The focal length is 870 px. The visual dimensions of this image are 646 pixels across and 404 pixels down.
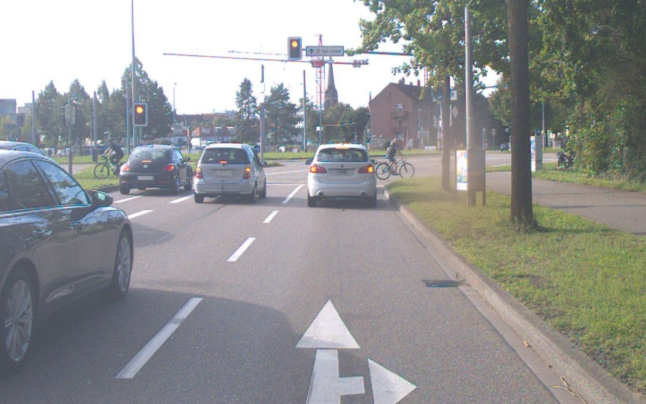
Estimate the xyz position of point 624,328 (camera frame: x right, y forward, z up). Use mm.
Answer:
(2242, 6468, -899)

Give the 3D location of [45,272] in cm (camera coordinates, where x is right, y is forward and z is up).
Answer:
(-206, 659, -49)

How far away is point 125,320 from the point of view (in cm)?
800

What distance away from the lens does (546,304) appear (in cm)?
789

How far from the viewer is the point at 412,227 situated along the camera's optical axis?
55.6 ft

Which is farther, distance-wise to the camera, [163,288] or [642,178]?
[642,178]

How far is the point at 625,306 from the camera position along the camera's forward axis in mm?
7694

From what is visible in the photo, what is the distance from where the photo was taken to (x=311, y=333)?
742 cm

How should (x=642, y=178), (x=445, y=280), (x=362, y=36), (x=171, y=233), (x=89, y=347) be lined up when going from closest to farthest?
(x=89, y=347), (x=445, y=280), (x=171, y=233), (x=642, y=178), (x=362, y=36)

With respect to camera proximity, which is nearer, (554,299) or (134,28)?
(554,299)

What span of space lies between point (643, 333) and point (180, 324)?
3.88 meters

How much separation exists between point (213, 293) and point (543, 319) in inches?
143

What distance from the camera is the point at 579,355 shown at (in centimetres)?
598

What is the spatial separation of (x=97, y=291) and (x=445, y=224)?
8.10m

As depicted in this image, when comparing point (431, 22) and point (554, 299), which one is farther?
point (431, 22)

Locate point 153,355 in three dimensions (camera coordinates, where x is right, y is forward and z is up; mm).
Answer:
(-1274, 6677, -1096)

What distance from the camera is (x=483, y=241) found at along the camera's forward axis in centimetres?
1277

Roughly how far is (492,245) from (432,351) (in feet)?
18.8

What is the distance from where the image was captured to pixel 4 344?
18.9 feet

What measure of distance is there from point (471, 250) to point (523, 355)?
16.7 feet

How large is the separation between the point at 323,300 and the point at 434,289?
4.96 feet

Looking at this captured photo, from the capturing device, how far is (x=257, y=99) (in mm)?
54896

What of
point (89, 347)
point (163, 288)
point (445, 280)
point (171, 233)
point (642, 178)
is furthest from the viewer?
point (642, 178)
